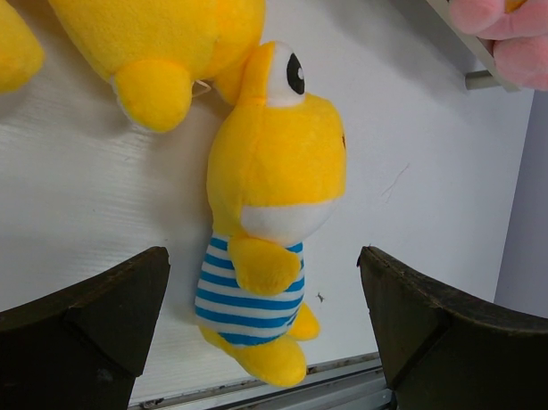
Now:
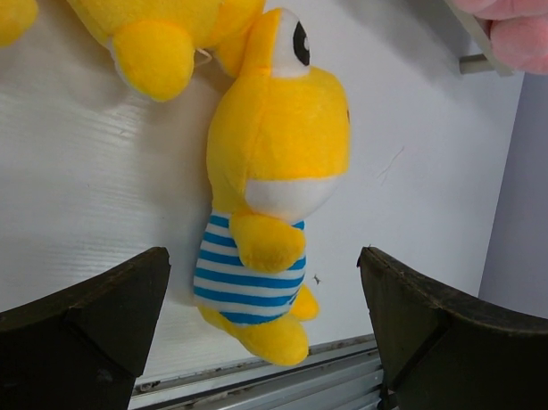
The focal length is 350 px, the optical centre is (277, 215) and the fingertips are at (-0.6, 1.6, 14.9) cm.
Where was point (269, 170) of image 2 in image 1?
[264, 197]
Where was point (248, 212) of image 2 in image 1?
[245, 236]
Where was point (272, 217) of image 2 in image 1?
[268, 241]
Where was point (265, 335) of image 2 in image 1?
[262, 356]
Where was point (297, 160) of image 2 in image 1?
[291, 187]
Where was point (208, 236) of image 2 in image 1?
[208, 258]
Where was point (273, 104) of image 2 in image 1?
[267, 133]
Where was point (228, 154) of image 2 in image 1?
[224, 181]
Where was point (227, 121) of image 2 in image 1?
[224, 149]
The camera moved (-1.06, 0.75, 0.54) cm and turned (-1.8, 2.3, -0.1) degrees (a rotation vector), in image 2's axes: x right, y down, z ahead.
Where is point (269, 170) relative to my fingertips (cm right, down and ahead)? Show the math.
Match in image 1: (264, 197)
Lens distortion: small
With the camera's turn undone = (264, 197) rotated by (1.8, -2.3, 0.1) degrees = (250, 186)
Parallax in x = 250 - 269 = -19 px
Pixels from centre = 250 - 277 = -27 px
Depth = (focal length × move right - pixels from centre × move ahead) / parallax = (350 × (-1.06) - (-27) × 0.54) / (-19) = (-371 - (-14.58)) / (-19) = -356.42 / (-19) = 18.8 cm
Right of the camera = (x - centre x) × depth / focal length = (269 - 277) × 18.8 / 350 = -0.4 cm
Down from the camera = (y - centre y) × depth / focal length = (170 - 215) × 18.8 / 350 = -2.4 cm
Offset = (right, down, depth) - fingertips = (-0.4, -2.4, 18.8) - (-0.6, 1.6, 14.9) = (0.2, -4.0, 3.9) cm
Would closing now pinch that exact spot? no
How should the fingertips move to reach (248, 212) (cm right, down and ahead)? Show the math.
Match in image 1: (245, 236)
Lens distortion: small
With the camera's turn undone = (245, 236) rotated by (1.8, -2.3, 0.1) degrees = (231, 225)
Parallax in x = 231 - 248 = -17 px
Pixels from centre = 231 - 277 = -46 px
Depth = (focal length × move right - pixels from centre × move ahead) / parallax = (350 × (-1.06) - (-46) × 0.54) / (-17) = (-371 - (-24.84)) / (-17) = -346.16 / (-17) = 20.4 cm
Right of the camera = (x - centre x) × depth / focal length = (248 - 277) × 20.4 / 350 = -1.7 cm
Down from the camera = (y - centre y) × depth / focal length = (212 - 215) × 20.4 / 350 = -0.2 cm
Offset = (right, down, depth) - fingertips = (-1.7, -0.2, 20.4) - (-0.6, 1.6, 14.9) = (-1.1, -1.8, 5.5) cm
Would closing now pinch that exact spot? no
